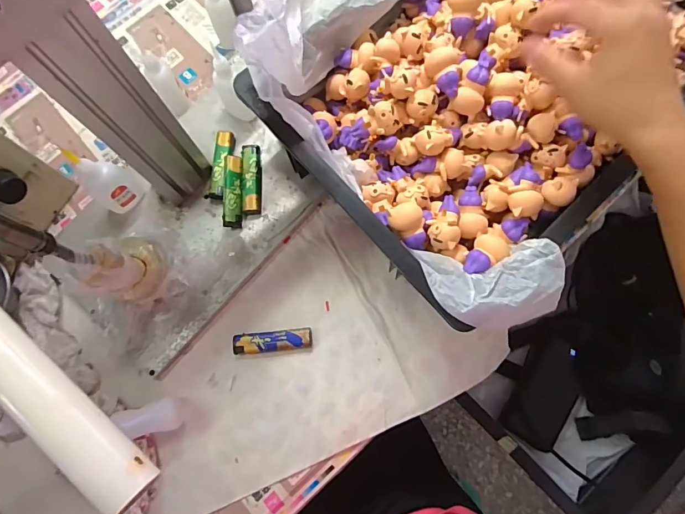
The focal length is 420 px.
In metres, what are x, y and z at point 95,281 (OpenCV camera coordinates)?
(-0.207, 0.021, 0.347)

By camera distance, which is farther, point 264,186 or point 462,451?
point 462,451

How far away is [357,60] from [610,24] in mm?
219

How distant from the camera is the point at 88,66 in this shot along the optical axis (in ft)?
0.963

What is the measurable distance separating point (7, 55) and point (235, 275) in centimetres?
25.9

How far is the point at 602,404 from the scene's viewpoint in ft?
1.927

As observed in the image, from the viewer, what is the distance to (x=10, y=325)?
15.5cm

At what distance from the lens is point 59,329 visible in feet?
1.468

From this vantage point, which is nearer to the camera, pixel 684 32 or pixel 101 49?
pixel 101 49

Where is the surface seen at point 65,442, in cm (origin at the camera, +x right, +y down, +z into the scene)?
(-9.4, 6.3, 14.0)

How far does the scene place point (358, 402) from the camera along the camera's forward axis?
1.353 ft

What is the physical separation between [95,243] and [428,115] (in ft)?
1.030

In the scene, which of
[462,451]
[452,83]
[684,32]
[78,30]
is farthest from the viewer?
[462,451]

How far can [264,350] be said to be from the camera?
0.425 meters

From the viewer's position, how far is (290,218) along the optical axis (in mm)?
464

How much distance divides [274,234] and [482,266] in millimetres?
225

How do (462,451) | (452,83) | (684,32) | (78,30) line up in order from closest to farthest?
(78,30)
(452,83)
(684,32)
(462,451)

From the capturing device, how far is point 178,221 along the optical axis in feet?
1.528

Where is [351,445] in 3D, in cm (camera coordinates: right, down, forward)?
(0.8, 18.3, 40.8)

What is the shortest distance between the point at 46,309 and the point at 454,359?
0.435 metres

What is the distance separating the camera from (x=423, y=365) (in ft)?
1.363

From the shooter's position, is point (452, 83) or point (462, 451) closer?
point (452, 83)

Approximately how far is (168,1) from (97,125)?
0.328 meters
